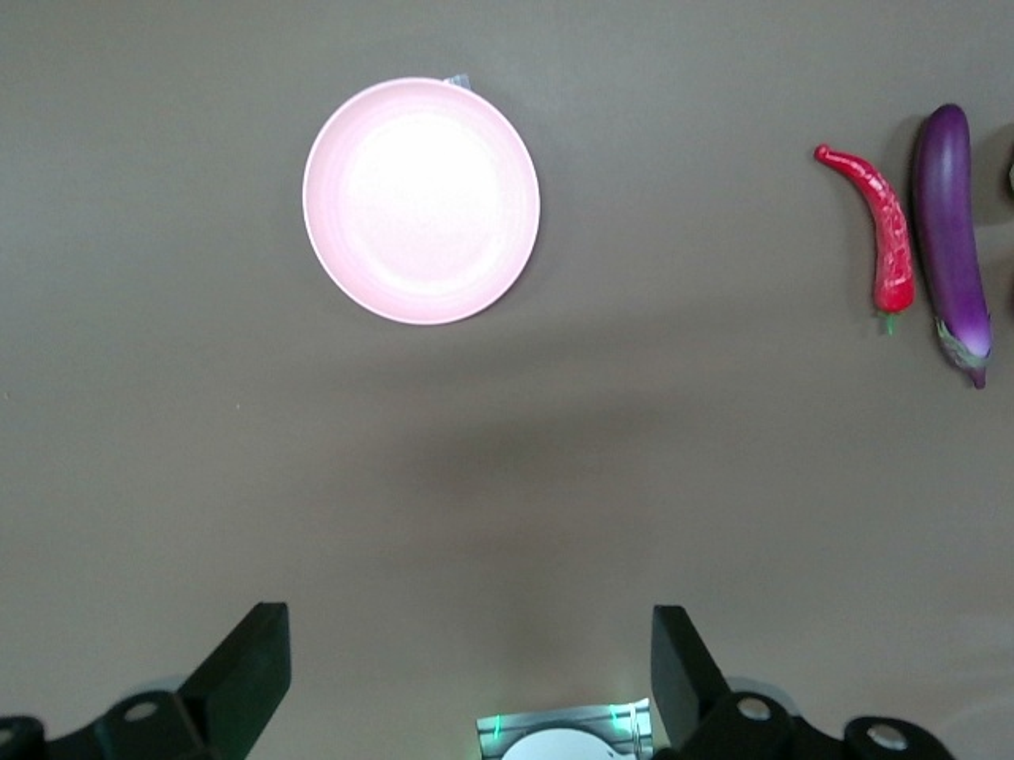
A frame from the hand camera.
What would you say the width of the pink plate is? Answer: 19.7 cm
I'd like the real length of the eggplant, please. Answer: 23.0 cm
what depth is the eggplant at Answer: 49.8 cm
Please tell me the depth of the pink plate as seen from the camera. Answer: 52.6 cm
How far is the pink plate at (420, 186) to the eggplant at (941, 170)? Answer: 43.1 cm
